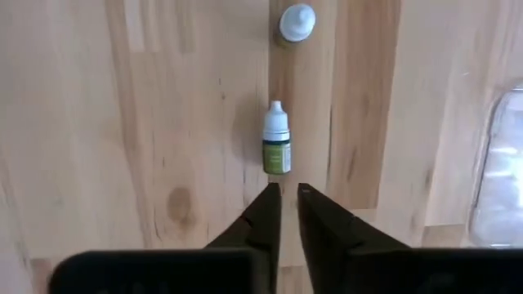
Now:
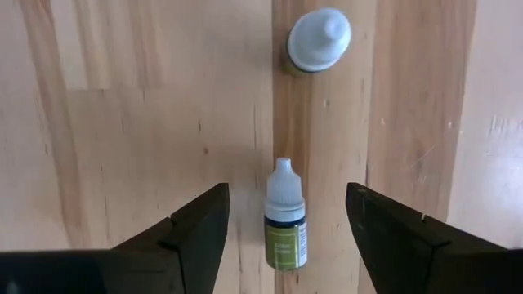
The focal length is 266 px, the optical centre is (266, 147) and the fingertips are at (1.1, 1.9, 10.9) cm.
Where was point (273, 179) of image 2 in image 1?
[268, 114]
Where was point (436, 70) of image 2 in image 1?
[376, 44]
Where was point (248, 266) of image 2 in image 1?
[249, 179]
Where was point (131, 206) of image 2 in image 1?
[171, 136]
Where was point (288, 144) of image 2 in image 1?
[278, 91]
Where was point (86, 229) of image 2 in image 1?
[139, 152]
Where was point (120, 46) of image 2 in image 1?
[167, 24]
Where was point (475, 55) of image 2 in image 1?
[401, 34]
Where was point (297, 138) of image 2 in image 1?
[285, 88]
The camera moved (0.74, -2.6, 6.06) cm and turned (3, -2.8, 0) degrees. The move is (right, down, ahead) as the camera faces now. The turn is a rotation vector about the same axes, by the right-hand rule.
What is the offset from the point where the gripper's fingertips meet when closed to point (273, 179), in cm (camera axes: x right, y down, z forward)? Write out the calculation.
Same point in image 1: (268, 114)
Lens distortion: small
With the camera's turn undone = (268, 114) rotated by (-3, 2.8, 0) degrees = (281, 128)
Disparity in y = 128 - 179 = -51 px
Pixels from centre = 128 - 147 = -19 px
Depth = (focal length * move down - pixels from centre * move ahead) / disparity = (266 * (-2.6) - (-19) * 6.06) / (-51) = (-691.6 - (-115.14)) / (-51) = -576.46 / (-51) = 11.3 cm
Right of the camera = (x - centre x) * depth / focal length = (273 - 266) * 11.3 / 266 = 0.3 cm
Down from the camera = (y - centre y) * depth / focal length = (179 - 147) * 11.3 / 266 = 1.4 cm
Offset = (right, down, depth) - fingertips = (0.3, 1.4, 11.3) - (1.1, 1.9, 10.9) = (-0.8, -0.5, 0.4) cm
Between the fingers? maybe
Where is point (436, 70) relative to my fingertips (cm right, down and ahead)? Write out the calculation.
Same point in image 1: (376, 44)
Lens distortion: small
With the camera's turn undone = (376, 44) rotated by (-3, 2.8, 0) degrees = (389, 58)
Disparity in x = 389 - 436 = -47 px
Pixels from centre = 389 - 266 = 123 px
Depth = (focal length * move right - pixels from centre * move ahead) / disparity = (266 * 0.74 - 123 * 6.06) / (-47) = (196.84 - 745.38) / (-47) = -548.54 / (-47) = 11.7 cm
Right of the camera = (x - centre x) * depth / focal length = (436 - 266) * 11.7 / 266 = 7.5 cm
Down from the camera = (y - centre y) * depth / focal length = (70 - 147) * 11.7 / 266 = -3.4 cm
Offset = (right, down, depth) - fingertips = (7.5, -3.4, 11.7) - (1.1, 1.9, 10.9) = (6.4, -5.3, 0.8) cm
Between the fingers? no
